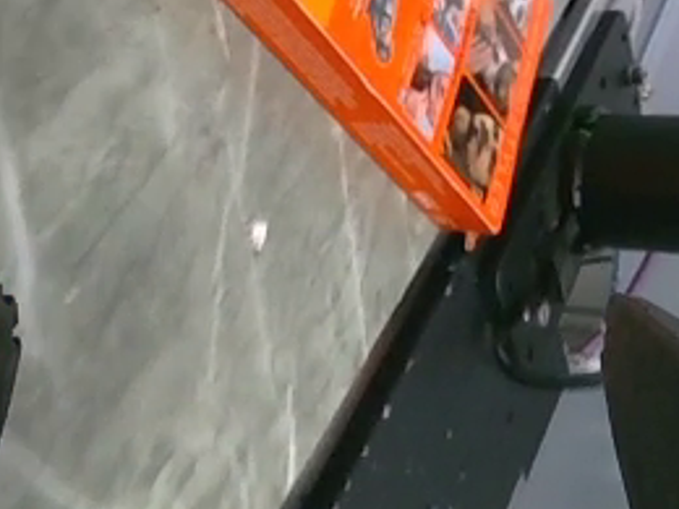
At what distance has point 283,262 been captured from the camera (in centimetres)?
29.5

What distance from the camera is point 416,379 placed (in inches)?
14.42

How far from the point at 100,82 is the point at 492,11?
16.3 cm

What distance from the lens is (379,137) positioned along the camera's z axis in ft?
1.03

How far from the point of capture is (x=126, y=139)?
23.7 cm

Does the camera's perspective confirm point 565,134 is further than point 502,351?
Yes

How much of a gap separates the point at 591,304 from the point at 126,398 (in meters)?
0.30

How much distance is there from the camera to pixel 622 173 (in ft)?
1.44

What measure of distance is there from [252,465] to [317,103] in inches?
4.19

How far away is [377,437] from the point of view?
0.34 metres

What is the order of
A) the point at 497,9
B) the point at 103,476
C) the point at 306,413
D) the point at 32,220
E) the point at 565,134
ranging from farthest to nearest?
the point at 565,134 > the point at 497,9 > the point at 306,413 > the point at 103,476 > the point at 32,220

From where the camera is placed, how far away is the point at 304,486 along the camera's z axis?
0.32 m

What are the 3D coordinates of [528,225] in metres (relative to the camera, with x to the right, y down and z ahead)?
(0.079, -0.012, 0.425)

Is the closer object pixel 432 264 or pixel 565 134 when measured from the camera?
pixel 432 264

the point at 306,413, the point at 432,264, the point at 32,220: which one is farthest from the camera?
the point at 432,264

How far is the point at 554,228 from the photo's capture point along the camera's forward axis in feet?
1.46

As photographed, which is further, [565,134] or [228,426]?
[565,134]

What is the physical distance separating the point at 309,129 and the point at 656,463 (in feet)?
0.63

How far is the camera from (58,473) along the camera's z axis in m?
0.23

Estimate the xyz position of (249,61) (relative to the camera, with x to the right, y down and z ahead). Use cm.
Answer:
(-2.4, -5.2, 27.4)

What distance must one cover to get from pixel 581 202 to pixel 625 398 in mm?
323

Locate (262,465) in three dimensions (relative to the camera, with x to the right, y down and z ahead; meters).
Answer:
(-0.022, 0.060, 0.296)

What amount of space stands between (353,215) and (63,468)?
13.1 centimetres
